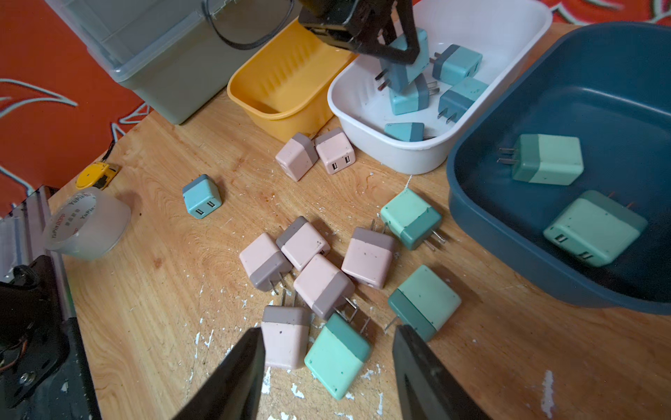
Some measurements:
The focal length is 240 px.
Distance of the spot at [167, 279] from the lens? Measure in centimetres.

30.4 cm

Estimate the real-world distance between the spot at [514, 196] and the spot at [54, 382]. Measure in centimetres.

55.2 cm

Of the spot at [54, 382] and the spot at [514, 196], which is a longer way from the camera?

The spot at [54, 382]

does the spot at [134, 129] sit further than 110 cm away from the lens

No

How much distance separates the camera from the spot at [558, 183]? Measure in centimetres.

22.4 cm

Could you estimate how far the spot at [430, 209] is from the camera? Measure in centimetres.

22.7 cm

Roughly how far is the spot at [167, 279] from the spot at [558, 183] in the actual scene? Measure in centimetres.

44.8 cm

